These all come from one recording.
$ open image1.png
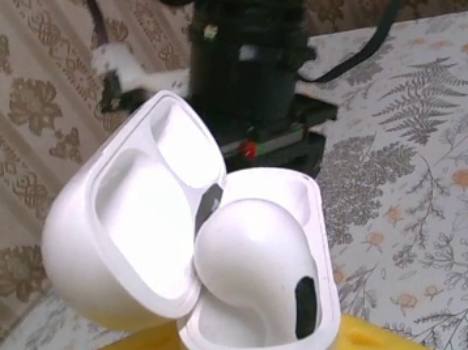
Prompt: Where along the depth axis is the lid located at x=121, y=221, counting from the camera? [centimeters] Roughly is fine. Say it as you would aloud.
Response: six centimetres

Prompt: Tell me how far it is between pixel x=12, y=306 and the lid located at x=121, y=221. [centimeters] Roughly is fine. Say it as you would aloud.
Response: sixty centimetres

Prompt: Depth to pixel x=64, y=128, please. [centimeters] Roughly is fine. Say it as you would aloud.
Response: sixty-four centimetres

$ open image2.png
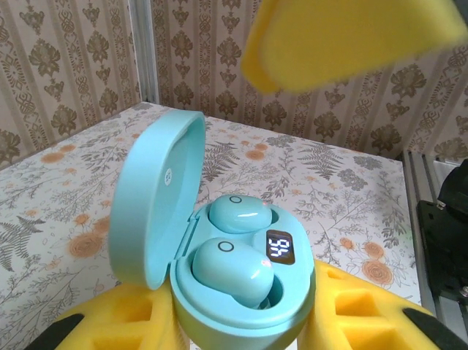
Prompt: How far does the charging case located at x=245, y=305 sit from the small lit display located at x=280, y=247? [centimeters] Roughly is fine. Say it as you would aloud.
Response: two centimetres

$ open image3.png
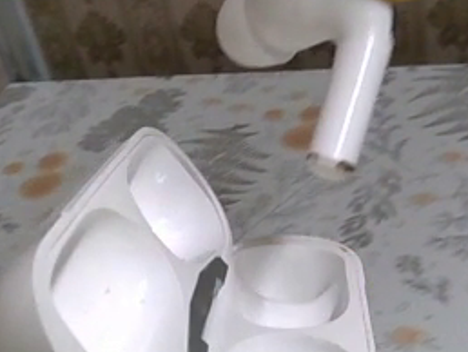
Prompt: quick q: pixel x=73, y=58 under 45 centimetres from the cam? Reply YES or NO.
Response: NO

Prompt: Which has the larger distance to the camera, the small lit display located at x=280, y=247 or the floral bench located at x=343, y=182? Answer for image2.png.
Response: the floral bench

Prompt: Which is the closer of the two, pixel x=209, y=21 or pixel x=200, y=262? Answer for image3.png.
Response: pixel x=200, y=262

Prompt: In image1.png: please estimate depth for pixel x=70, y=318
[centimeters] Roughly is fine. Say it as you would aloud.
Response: fifty-three centimetres

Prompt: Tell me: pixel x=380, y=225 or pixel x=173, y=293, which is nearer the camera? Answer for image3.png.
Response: pixel x=173, y=293

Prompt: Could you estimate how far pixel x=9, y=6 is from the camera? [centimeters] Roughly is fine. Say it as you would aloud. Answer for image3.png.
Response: eighty-seven centimetres

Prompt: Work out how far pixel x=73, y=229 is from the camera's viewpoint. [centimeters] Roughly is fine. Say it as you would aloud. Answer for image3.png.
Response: seven centimetres

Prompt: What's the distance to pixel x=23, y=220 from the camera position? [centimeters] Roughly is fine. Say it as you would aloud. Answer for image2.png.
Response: forty-two centimetres

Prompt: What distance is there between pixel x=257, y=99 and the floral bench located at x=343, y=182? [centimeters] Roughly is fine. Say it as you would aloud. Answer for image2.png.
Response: thirty-four centimetres

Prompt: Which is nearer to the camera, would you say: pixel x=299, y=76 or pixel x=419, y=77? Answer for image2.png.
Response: pixel x=299, y=76

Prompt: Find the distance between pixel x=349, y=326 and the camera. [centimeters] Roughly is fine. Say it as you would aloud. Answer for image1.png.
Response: eight centimetres

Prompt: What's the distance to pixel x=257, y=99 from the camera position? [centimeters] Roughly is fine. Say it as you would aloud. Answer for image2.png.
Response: seventy-six centimetres

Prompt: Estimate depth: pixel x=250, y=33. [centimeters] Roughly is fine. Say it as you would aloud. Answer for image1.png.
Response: twenty-three centimetres

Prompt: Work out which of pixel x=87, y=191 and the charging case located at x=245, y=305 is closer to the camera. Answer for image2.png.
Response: the charging case located at x=245, y=305

